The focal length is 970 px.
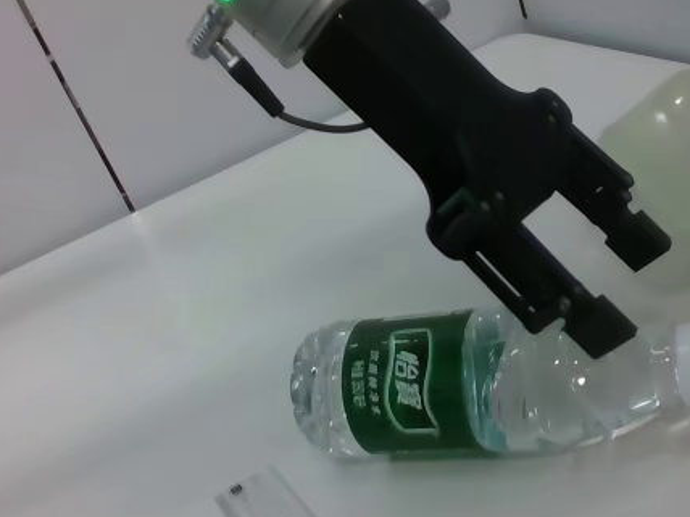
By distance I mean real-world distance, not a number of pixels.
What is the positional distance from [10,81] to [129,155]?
10.8 centimetres

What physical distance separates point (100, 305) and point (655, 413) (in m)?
0.44

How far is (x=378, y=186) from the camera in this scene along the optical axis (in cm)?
71.1

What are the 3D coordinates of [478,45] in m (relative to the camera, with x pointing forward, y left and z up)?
(0.910, -0.123, 0.197)

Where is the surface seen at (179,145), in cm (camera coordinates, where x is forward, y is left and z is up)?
(85.5, 14.1, 9.7)

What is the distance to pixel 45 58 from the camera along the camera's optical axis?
795mm

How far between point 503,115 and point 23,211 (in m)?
0.58

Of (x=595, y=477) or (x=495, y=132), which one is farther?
(x=595, y=477)

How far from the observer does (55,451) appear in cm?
53.8

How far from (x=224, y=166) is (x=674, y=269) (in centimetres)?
48.5

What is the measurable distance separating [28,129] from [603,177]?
1.872ft

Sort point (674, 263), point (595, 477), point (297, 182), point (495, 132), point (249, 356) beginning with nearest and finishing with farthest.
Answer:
point (495, 132)
point (595, 477)
point (674, 263)
point (249, 356)
point (297, 182)

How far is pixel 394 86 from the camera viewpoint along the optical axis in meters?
0.33

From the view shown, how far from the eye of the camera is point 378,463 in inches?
16.83

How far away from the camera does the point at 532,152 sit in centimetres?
33.1

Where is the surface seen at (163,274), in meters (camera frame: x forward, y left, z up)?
(0.706, 0.129, -0.012)

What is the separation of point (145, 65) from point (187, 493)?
0.46m

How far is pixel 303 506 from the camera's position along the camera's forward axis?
0.42 meters

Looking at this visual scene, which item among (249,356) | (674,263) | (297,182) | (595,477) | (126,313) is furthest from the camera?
(297,182)

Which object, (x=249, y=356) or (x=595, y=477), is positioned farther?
(x=249, y=356)

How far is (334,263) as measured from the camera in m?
0.62

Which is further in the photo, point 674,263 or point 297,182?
point 297,182

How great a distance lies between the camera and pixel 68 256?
2.637 ft
